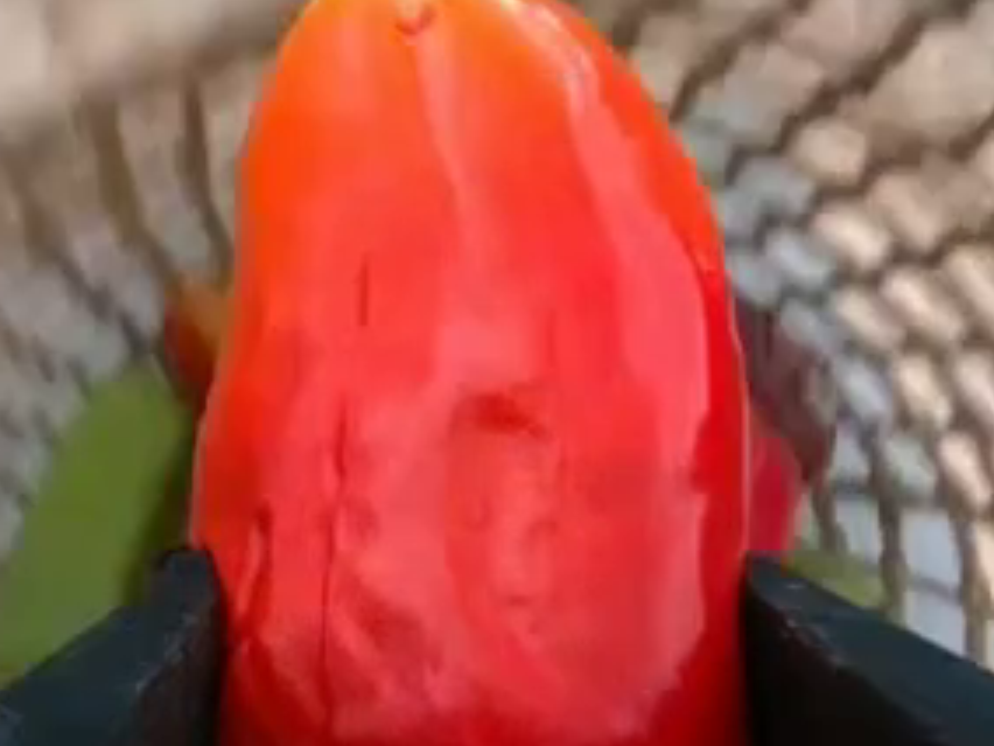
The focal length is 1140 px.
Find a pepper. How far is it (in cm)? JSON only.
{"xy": [470, 464], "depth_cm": 9.0}
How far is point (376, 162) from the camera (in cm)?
9.6
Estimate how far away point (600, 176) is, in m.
0.095
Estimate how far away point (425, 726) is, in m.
0.085
